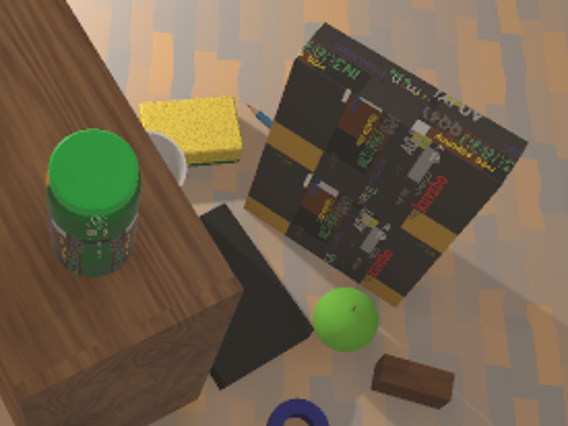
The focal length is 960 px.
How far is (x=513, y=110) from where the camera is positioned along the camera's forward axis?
1242mm

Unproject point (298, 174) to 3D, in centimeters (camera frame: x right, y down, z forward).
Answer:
(1.3, -3.9, 99.4)

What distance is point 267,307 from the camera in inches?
40.82

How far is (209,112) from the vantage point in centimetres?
112.5

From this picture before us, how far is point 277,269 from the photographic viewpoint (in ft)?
3.587

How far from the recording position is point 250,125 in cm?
116.8

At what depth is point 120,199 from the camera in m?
0.604

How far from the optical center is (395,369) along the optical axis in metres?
1.029

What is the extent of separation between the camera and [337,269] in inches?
43.53

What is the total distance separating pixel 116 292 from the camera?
0.701 metres
